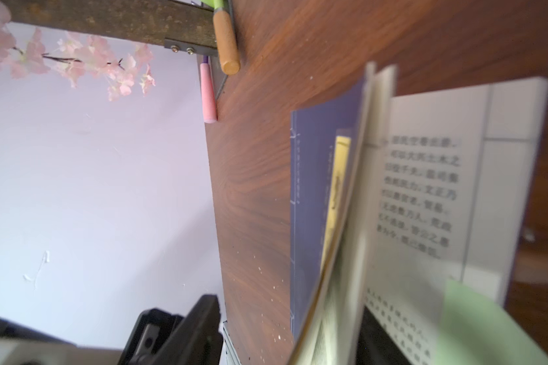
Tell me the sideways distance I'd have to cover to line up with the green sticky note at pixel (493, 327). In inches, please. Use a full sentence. Centering the tool tip on the green sticky note at pixel (493, 327) calls for a sideways translation of 2.9 in to the right.
